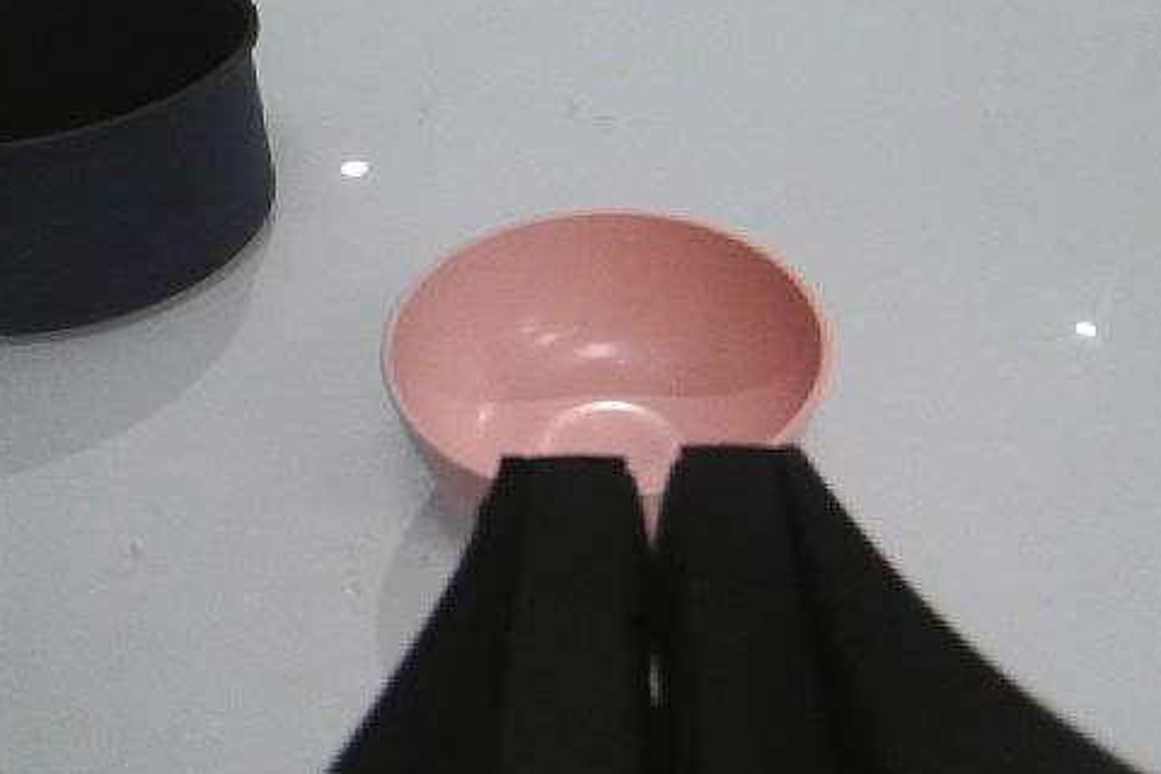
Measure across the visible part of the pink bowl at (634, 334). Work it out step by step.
Real span ≈ 13.3 cm
Opposite edges: (383, 358), (825, 364)
Span in pixels = √((825 - 383)² + (364 - 358)²) = 442 px
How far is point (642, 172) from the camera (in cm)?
55.6
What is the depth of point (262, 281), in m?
0.480
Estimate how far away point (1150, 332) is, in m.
0.458
